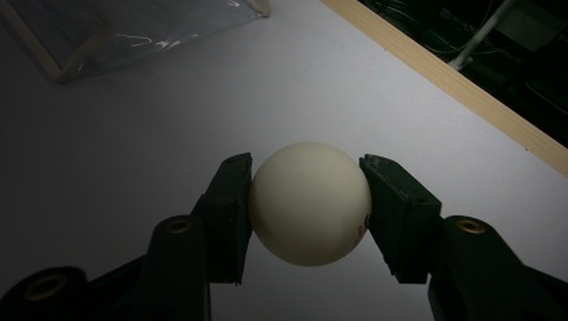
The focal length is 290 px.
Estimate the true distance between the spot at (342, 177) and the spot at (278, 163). Approximately 1.9 cm.
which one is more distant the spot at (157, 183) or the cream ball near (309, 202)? That would be the spot at (157, 183).
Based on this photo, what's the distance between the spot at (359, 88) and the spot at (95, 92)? It's about 26.4 cm.
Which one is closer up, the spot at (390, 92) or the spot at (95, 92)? The spot at (95, 92) is closest.
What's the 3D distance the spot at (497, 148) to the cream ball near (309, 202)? Somewhere around 32.1 cm.
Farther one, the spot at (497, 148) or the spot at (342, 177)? It would be the spot at (497, 148).
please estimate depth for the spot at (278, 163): 8.8 cm from the camera.
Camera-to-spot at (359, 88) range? Looks like 32.7 cm.
